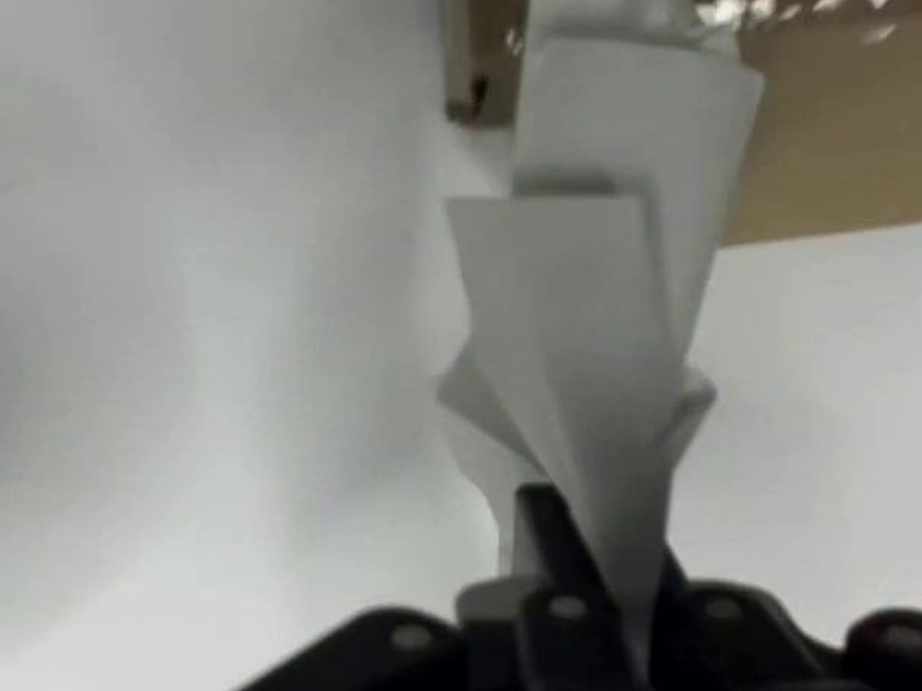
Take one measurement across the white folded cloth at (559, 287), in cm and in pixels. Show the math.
Physical span ≈ 3.5 cm
Endpoints: (460, 272), (699, 310)
Span in the image = √((699 − 460)² + (310 − 272)²) = 242 px
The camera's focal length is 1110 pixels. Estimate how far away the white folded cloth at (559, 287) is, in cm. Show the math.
Depth = focal length × physical span / span in the image = 1110 × 3.5 / 242 = 16.1 cm
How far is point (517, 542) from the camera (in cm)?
16.1
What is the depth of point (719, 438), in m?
0.280
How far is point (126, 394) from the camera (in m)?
0.263
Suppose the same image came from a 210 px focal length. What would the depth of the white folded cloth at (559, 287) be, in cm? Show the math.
Depth = focal length × physical span / span in the image = 210 × 3.5 / 242 = 3.0 cm
